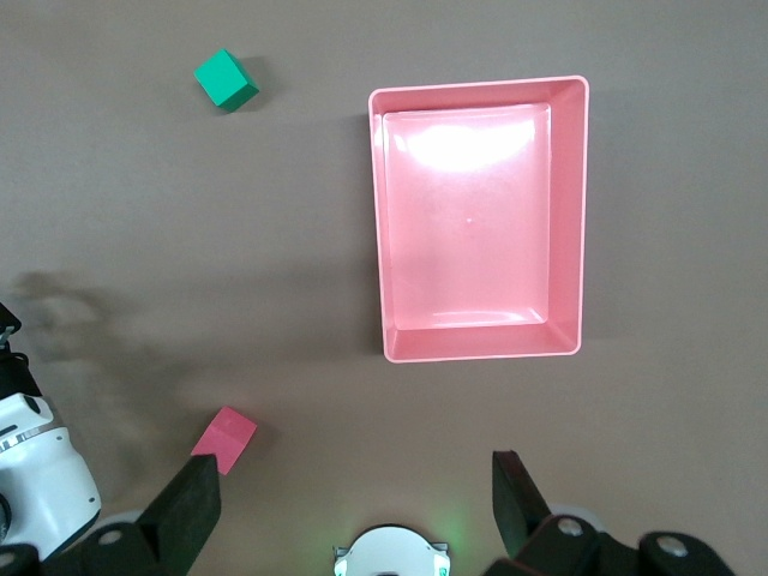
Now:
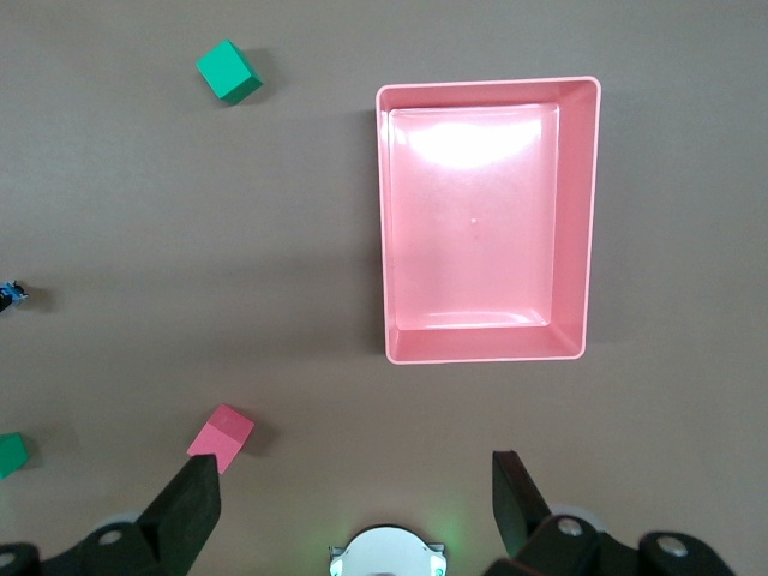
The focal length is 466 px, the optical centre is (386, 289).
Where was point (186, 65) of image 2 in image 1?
[185, 74]
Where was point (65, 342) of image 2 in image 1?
[71, 348]
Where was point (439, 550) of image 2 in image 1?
[443, 549]
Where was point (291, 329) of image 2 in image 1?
[291, 331]
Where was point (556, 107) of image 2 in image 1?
[547, 107]
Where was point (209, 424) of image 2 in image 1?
[212, 426]
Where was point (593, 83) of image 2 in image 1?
[581, 82]
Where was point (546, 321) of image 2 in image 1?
[543, 318]
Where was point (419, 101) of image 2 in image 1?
[412, 104]
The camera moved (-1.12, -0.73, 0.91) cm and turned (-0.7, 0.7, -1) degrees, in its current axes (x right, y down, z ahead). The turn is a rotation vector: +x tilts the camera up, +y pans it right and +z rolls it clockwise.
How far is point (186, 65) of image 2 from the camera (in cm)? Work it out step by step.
Same point in image 1: (185, 74)
Lens distortion: small
Corrected for the turn = (185, 74) rotated by (0.7, -0.7, 1) degrees = (181, 62)
Parallax in x = 181 - 186 = -5 px, too small to triangulate
Depth by eye ≈ 58.9 cm
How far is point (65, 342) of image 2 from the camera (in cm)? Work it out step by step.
Same point in image 1: (71, 348)
Lens distortion: small
Corrected for the turn = (71, 348) rotated by (0.7, -0.7, 1) degrees = (62, 337)
Parallax in y = 337 - 342 = -5 px, too small to triangulate
Depth by eye ≈ 68.3 cm
